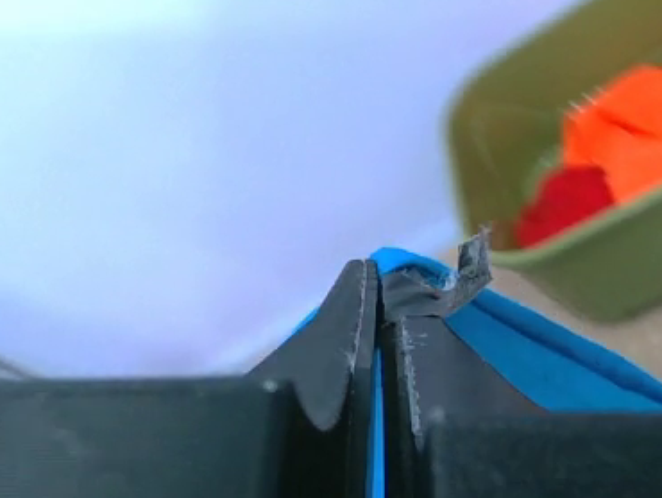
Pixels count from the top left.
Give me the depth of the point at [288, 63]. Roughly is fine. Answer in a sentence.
The distance from the camera to the point at [288, 63] comes out to 72 cm.
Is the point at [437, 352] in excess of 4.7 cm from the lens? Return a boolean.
True
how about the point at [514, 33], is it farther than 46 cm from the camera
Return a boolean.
True
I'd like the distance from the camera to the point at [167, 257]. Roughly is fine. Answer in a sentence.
The depth of the point at [167, 257] is 93 cm.
